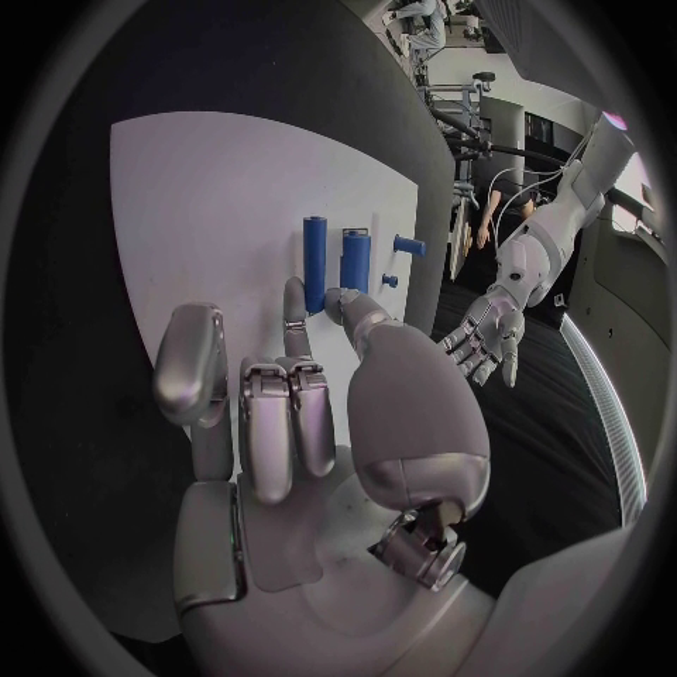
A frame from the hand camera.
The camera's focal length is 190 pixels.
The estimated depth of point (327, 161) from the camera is 13 cm.
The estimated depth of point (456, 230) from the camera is 122 cm.
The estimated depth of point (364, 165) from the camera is 17 cm.
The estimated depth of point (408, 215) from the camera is 27 cm.
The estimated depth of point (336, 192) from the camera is 15 cm.
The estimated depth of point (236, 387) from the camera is 13 cm.
